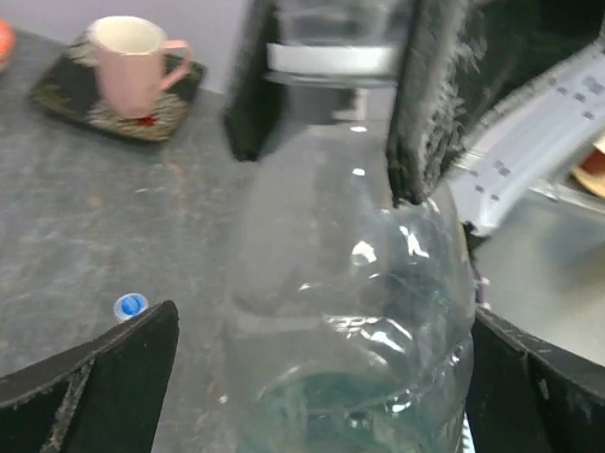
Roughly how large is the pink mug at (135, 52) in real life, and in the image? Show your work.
Physical size ≈ 11.4 cm
Edges: (101, 92), (158, 27)
Apparent size = √((158 - 101)² + (92 - 27)²) = 86 px
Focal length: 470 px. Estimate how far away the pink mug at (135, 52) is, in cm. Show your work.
Distance = focal length × physical size / apparent size = 470 × 11.4 / 86 = 62.3 cm
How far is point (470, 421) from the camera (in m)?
0.130
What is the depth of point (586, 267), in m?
0.734
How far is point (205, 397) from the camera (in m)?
0.478
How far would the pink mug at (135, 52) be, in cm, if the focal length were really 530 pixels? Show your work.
Distance = focal length × physical size / apparent size = 530 × 11.4 / 86 = 70.3 cm
